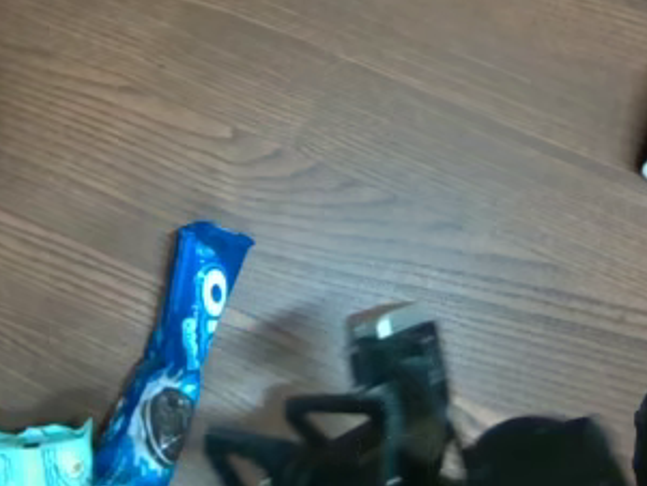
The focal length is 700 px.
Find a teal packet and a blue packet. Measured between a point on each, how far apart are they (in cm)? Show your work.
Teal packet: pixel (33, 465), depth ≈ 41.2 cm
Blue packet: pixel (153, 416), depth ≈ 43.3 cm
Offset across the image ≈ 7.2 cm
Depth offset = 43.3 − 41.2 = 2.1 cm
Total distance = √(offset across the image² + depth offset²) = √(7.2² + 2.1²) = 7.5 cm
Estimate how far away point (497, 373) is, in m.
0.496
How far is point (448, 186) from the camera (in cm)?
53.2
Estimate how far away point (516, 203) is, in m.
0.535
